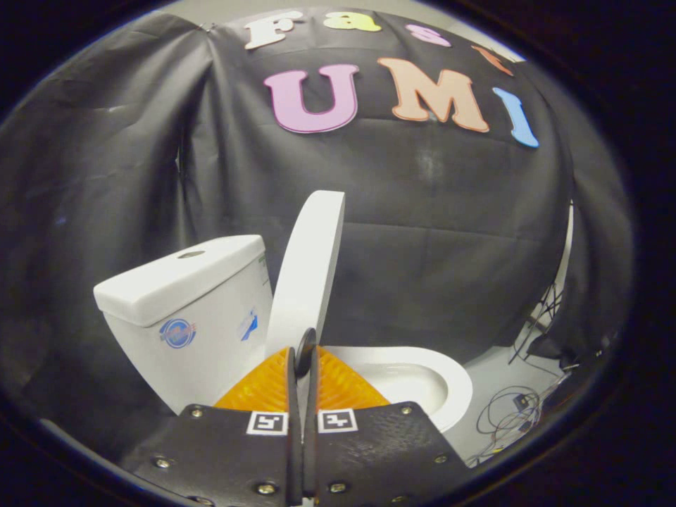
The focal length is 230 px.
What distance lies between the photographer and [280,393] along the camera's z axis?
0.08m

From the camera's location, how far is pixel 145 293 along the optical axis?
169 mm

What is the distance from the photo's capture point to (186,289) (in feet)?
0.74

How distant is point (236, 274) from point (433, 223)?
0.61 meters

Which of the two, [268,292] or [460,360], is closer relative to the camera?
[268,292]

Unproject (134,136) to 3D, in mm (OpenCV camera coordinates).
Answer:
(-538, -393, 366)

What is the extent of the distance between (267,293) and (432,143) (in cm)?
71.9

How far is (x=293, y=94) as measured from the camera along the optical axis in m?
0.64

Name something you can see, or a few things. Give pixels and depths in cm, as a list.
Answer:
- tank (191, 310): 22.7 cm

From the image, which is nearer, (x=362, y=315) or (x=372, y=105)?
(x=372, y=105)

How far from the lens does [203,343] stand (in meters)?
0.24

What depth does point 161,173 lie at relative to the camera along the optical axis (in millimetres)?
492

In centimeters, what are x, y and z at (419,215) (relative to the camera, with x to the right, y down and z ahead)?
(26.5, -13.9, 70.8)

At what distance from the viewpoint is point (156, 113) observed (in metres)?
0.40

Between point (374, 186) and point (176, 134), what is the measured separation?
2.244 feet

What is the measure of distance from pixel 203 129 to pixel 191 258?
643 mm

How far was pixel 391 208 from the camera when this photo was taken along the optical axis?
71.7cm

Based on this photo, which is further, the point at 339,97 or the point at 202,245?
the point at 339,97
